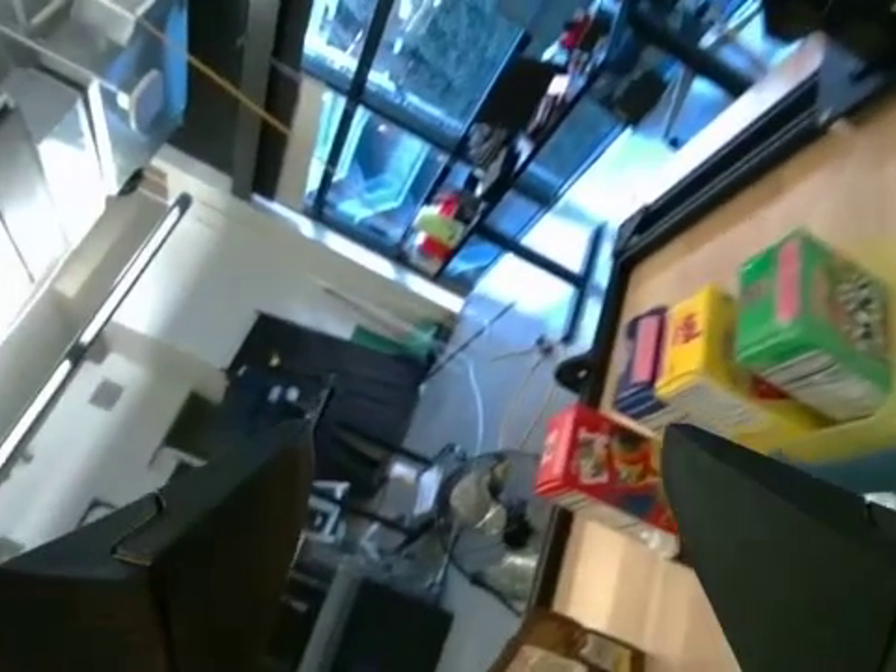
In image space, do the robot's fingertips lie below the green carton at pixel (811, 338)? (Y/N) Y.
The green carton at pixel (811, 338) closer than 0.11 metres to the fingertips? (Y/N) N
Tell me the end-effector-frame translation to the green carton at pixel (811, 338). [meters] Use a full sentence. The TCP reaches the green carton at pixel (811, 338) after a tool-frame translation of 0.179 metres right, 0.045 metres down and 0.185 metres forward.
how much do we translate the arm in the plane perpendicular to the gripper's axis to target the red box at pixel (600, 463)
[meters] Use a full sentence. To line the gripper up with the red box at pixel (600, 463), it should move 0.122 metres right and 0.196 metres down.
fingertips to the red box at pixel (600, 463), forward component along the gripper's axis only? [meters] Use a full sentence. The gripper's remaining advance to be level with the red box at pixel (600, 463) is 0.316 metres.
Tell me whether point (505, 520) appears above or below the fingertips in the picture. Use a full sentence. Point (505, 520) appears below the fingertips in the picture.
